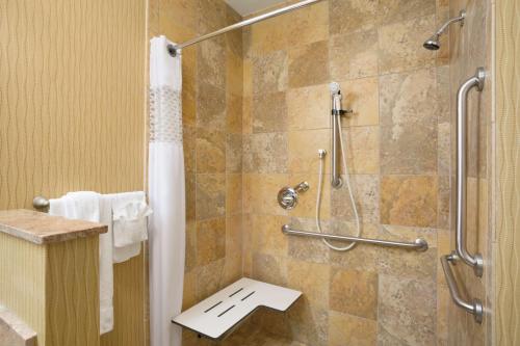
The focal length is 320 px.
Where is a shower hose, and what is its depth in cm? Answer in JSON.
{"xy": [347, 187], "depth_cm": 188.7}
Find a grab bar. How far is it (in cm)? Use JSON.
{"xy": [462, 169], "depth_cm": 119.7}
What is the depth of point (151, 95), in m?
1.593
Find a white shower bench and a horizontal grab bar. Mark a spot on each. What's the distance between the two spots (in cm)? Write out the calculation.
White shower bench: at (234, 307), depth ≈ 182.4 cm
Horizontal grab bar: at (380, 242), depth ≈ 177.3 cm
Offset across the image ≈ 89.5 cm
Depth offset = 182.4 - 177.3 = 5.1 cm
Distance = sqrt(offset across the image^2 + depth offset^2) = sqrt(89.5^2 + 5.1^2) = 89.6 cm
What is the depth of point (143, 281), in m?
1.593
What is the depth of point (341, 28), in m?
1.914
